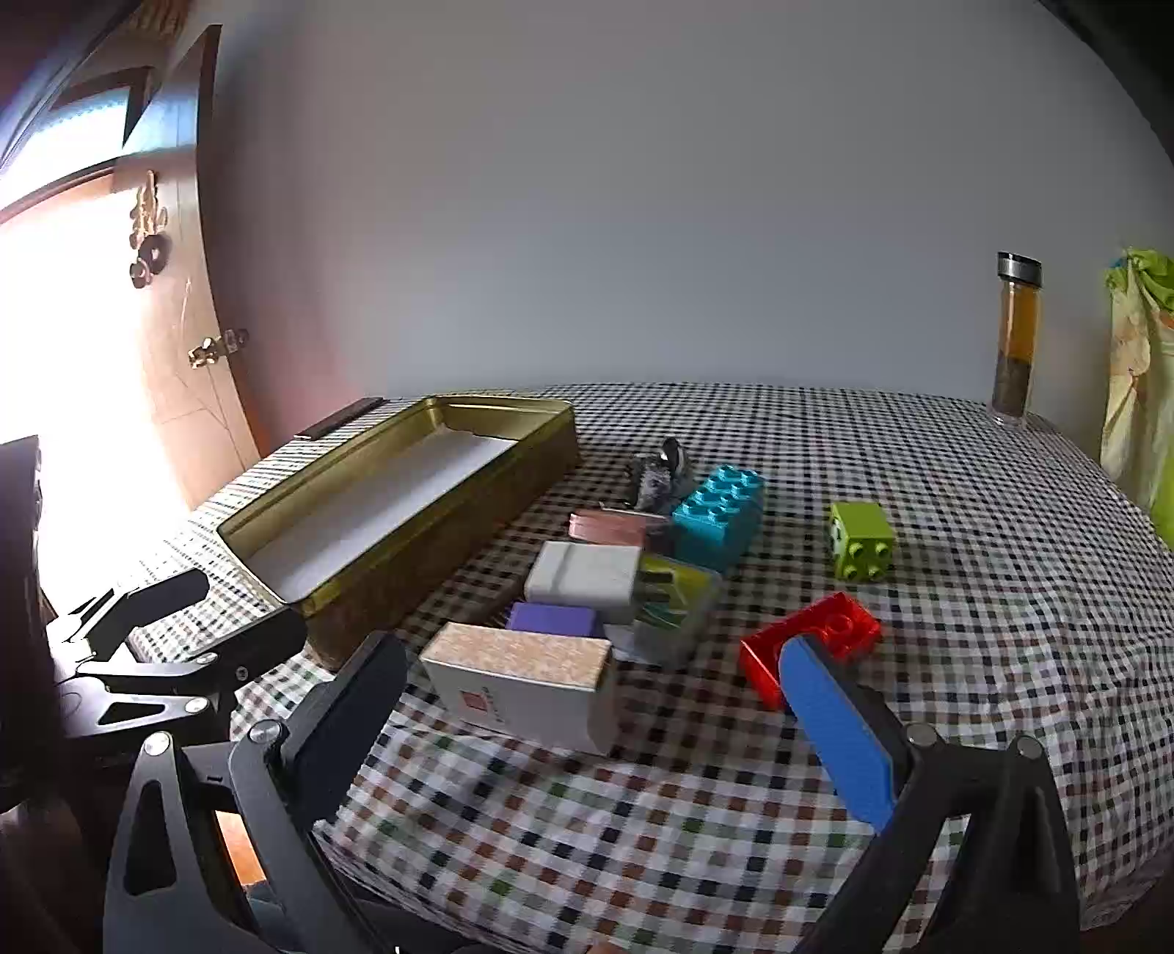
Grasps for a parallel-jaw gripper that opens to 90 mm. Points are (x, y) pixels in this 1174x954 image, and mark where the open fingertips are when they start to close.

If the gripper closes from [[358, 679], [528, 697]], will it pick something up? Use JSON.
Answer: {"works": false, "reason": "finger_hits_object"}

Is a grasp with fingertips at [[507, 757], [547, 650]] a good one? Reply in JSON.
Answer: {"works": true}

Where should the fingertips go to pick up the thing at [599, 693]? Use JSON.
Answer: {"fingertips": [[432, 693], [637, 702]]}

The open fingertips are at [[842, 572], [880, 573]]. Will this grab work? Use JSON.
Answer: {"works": false, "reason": "too_narrow"}

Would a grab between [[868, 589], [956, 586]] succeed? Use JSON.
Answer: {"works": false, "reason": "slips"}

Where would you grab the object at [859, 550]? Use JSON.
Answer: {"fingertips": [[815, 553], [895, 553]]}

